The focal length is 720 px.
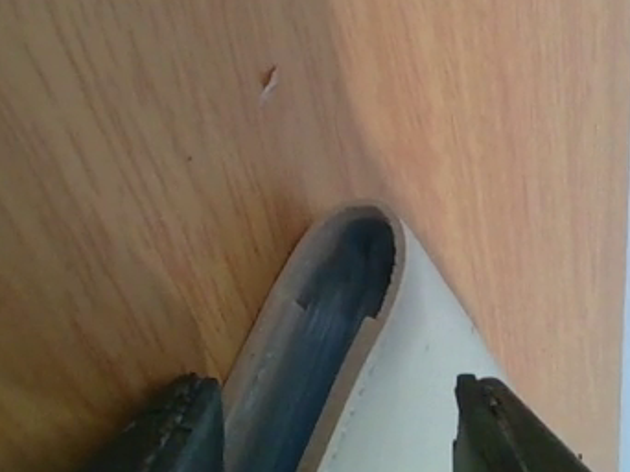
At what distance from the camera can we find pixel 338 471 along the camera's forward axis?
0.10 m

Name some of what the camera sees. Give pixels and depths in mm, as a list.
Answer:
- card holder [350,334]: 113 mm

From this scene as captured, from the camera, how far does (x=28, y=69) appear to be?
0.07 meters

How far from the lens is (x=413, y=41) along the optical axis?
0.14 metres

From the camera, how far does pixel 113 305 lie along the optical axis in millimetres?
87

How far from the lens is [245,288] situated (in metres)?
0.11

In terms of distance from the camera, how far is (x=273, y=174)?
0.11 metres

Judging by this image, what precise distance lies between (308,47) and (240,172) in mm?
24

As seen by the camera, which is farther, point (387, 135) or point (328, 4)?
point (387, 135)

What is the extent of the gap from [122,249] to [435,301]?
2.18 inches

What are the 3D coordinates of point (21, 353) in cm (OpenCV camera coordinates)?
(-3.1, 1.2, 7.7)

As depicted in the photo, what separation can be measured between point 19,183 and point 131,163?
0.01 meters

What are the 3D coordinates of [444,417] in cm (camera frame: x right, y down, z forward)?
(2.4, 3.3, 13.6)

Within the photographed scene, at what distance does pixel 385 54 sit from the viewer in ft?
0.42

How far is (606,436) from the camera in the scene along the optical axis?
1.540 ft

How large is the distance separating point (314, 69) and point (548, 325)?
0.20 m

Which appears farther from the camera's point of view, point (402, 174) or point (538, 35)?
point (538, 35)

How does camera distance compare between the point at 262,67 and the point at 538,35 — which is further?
the point at 538,35
